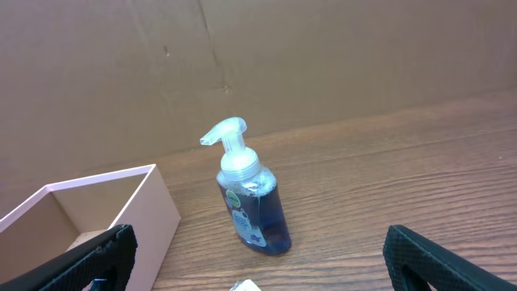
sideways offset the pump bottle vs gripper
For the pump bottle: 0.7 cm to the left.
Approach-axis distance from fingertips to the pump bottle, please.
Roughly 15.1 cm ahead of the tips.
